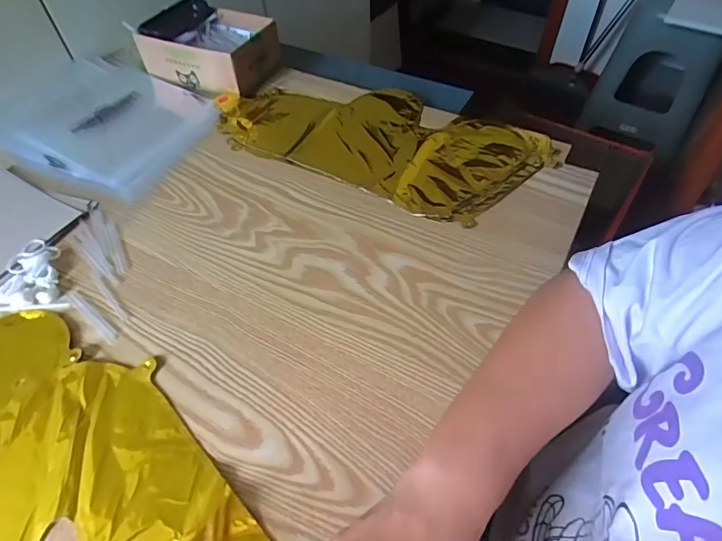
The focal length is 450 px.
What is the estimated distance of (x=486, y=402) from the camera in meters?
0.301

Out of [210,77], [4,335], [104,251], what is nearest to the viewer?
[4,335]

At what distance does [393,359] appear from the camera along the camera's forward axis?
0.404m

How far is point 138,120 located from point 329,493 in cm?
63.3

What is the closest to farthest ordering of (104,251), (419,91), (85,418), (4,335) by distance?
(85,418), (4,335), (104,251), (419,91)

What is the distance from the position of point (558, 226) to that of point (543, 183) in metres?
0.076

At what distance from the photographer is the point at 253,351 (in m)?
0.414

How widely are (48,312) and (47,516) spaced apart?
7.76 inches

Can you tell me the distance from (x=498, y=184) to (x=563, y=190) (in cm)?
7.8

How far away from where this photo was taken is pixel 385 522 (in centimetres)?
26.3

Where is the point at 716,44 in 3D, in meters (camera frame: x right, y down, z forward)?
(1.502, -0.956, 1.887)

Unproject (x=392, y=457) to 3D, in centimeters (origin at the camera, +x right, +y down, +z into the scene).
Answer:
(2.5, 14.7, 35.0)

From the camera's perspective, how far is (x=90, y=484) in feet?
1.129

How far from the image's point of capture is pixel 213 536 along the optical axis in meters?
0.301

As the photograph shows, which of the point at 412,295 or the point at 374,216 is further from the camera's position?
the point at 374,216

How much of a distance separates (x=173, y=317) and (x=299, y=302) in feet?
0.409

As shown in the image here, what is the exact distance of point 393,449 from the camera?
0.354 metres

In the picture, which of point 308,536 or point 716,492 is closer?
point 716,492

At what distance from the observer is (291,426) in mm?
369

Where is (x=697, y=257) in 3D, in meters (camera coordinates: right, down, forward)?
(0.204, -0.008, 0.271)

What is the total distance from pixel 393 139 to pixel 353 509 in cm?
47.1

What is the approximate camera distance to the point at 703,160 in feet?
3.013

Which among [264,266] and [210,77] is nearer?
[264,266]
